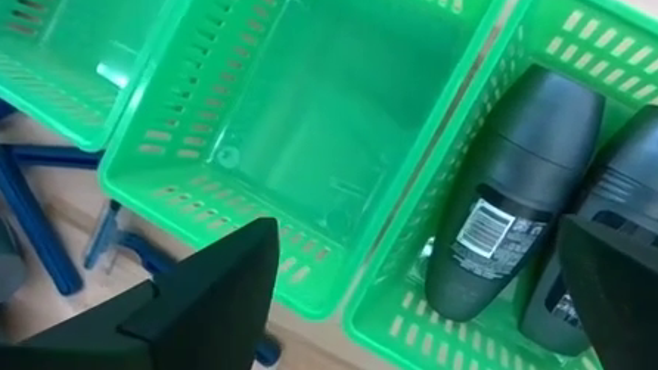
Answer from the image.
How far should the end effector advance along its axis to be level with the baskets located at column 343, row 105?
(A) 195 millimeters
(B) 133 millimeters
(B) 133 millimeters
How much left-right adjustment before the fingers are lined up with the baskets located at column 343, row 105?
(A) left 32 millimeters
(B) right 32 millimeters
(A) left 32 millimeters
